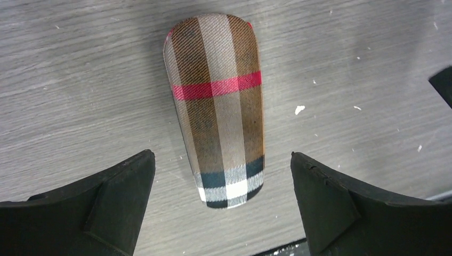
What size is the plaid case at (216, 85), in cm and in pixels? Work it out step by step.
Real size ≈ 14.6 cm
Edge pixels: (204, 14), (238, 205)
Size in the image = √((238 − 204)² + (205 − 14)²) = 194 px
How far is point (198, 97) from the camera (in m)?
0.145
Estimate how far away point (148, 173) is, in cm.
13.8
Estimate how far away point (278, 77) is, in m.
0.194
